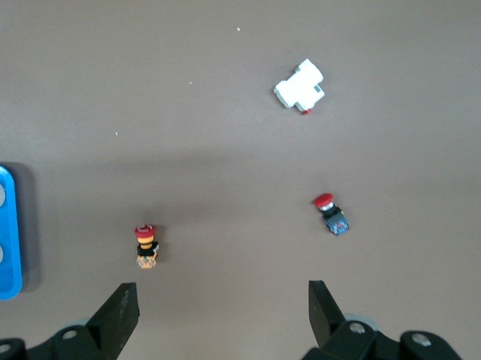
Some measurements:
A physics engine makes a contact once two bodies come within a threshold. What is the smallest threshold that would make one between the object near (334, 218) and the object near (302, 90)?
Roughly 6.2 inches
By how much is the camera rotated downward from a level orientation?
Roughly 81 degrees
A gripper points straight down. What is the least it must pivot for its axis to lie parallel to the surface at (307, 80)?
Roughly 89 degrees
